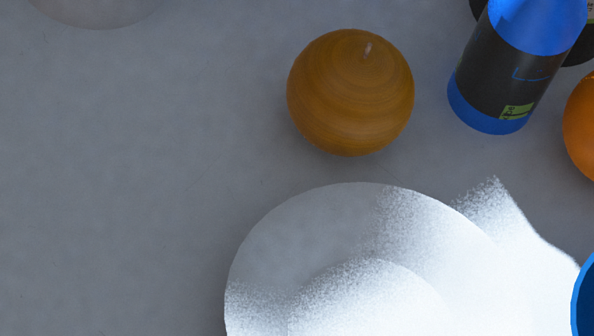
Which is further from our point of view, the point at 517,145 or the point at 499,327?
the point at 517,145

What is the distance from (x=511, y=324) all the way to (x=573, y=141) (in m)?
0.111

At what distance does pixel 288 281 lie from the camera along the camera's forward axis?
665mm

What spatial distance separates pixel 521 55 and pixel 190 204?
0.595 ft

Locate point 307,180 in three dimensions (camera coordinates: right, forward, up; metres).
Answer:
(0.005, 0.708, -0.006)

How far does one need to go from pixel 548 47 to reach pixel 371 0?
13.3 centimetres

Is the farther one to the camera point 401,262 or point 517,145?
point 517,145

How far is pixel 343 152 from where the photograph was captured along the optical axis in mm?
695

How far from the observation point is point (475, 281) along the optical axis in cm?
68.0

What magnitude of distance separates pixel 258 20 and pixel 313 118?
0.324ft

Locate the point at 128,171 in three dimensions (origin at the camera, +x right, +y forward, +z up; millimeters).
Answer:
(-84, 689, -2)

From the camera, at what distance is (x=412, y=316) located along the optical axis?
0.672 m

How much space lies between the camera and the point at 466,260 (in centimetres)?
68.3

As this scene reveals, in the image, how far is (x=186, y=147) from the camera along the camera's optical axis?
70.4 centimetres

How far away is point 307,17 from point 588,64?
0.164 m

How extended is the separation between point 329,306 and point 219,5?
0.624ft

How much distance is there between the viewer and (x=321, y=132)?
68.5 centimetres

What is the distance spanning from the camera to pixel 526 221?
0.722 m

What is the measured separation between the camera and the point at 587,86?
716mm

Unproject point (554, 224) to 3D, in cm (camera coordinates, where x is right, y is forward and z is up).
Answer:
(13.5, 72.5, -3.0)
